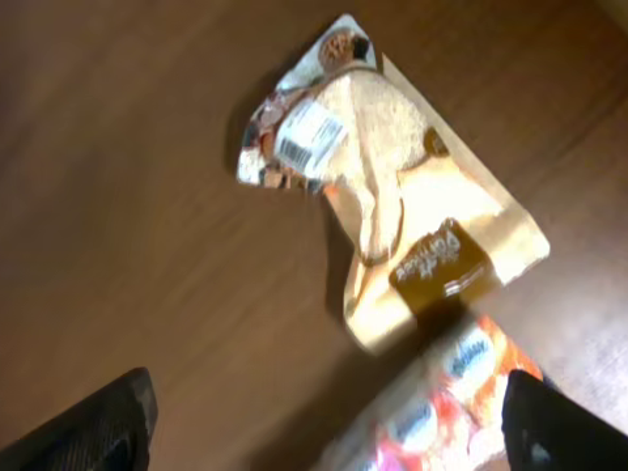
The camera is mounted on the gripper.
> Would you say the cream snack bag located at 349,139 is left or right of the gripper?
Right
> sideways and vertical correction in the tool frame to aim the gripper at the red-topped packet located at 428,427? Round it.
6 centimetres to the right, then 15 centimetres down
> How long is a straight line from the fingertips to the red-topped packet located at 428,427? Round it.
20 centimetres
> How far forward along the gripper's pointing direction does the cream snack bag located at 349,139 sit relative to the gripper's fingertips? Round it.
22 centimetres
